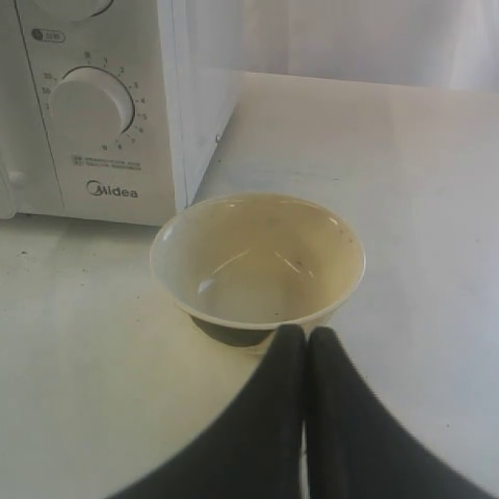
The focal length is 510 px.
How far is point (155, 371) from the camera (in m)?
0.303
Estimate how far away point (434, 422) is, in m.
0.290
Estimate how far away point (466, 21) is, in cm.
70.4
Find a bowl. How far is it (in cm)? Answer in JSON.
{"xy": [258, 264], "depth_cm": 37.8}
